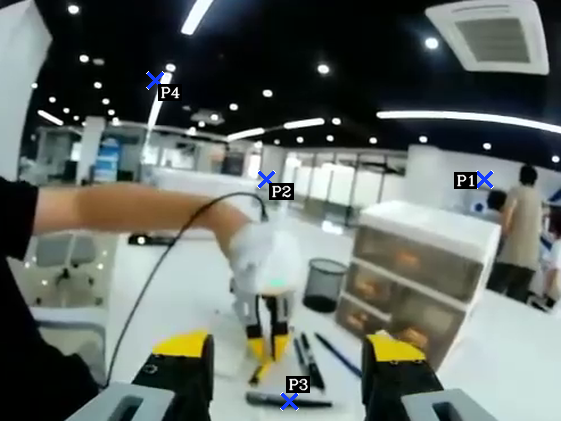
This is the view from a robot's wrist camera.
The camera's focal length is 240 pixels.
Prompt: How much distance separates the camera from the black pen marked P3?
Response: 0.2 metres

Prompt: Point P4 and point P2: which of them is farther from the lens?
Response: point P2

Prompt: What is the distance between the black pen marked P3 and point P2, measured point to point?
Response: 5.0 metres

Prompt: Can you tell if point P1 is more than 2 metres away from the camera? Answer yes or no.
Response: yes

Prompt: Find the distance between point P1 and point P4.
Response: 6.5 metres

